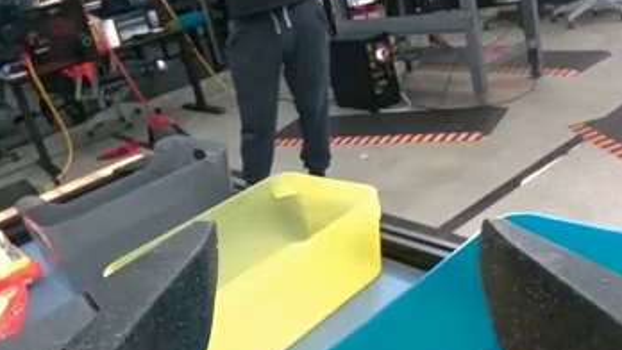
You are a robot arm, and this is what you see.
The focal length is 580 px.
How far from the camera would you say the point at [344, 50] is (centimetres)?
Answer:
375.4 cm.
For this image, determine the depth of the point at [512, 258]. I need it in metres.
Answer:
0.095 m.
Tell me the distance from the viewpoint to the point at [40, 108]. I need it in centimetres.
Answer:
459.1 cm.
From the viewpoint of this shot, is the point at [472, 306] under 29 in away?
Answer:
Yes.
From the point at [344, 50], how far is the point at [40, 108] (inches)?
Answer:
98.7 in.
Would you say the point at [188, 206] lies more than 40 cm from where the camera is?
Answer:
Yes.
